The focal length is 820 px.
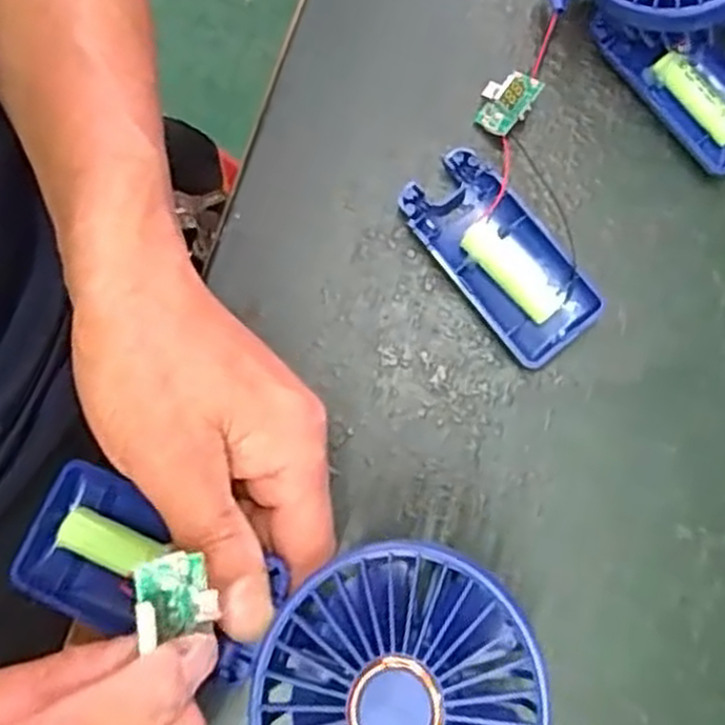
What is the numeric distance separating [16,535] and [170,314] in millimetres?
196

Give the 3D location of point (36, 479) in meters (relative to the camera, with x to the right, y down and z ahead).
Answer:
(-0.154, 0.050, 0.426)

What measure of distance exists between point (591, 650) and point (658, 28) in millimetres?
251

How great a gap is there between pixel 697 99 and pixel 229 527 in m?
0.26

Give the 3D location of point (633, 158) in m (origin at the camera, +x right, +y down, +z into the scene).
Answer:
(0.125, -0.094, 0.354)

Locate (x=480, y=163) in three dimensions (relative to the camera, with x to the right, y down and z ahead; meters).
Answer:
(0.052, -0.088, 0.344)

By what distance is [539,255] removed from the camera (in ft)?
1.12

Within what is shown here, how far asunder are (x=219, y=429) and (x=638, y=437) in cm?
17.5

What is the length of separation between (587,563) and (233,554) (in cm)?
14.6

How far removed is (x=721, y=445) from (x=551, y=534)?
0.263ft

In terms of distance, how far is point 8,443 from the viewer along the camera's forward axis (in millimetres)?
402

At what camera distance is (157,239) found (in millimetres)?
298

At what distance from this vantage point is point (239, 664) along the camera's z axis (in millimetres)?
290

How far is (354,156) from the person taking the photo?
365 millimetres

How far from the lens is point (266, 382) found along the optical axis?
284 mm

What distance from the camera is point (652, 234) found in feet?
1.15

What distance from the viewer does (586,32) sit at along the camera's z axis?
357 mm

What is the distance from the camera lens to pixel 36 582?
31.3 centimetres
